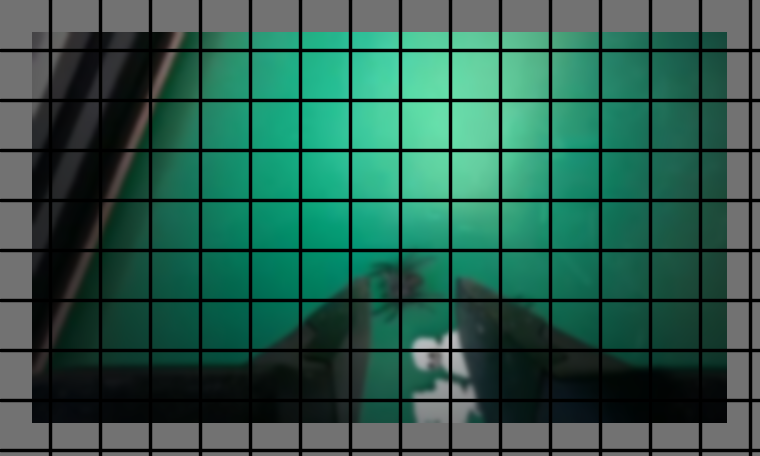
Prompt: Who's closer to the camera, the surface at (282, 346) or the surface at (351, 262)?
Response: the surface at (282, 346)

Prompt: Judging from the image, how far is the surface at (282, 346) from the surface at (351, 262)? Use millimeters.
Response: roughly 86 millimeters

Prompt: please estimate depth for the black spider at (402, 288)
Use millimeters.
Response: roughly 152 millimeters

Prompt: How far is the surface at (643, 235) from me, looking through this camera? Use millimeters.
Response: roughly 164 millimeters

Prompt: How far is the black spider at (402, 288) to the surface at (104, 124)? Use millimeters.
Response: roughly 131 millimeters

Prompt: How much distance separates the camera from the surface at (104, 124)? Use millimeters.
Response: roughly 130 millimeters

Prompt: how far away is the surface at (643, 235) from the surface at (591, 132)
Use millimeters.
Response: roughly 55 millimeters

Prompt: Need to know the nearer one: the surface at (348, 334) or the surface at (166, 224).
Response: the surface at (348, 334)

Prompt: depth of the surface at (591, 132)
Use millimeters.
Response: roughly 159 millimeters

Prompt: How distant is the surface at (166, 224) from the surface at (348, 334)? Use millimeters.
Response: roughly 111 millimeters

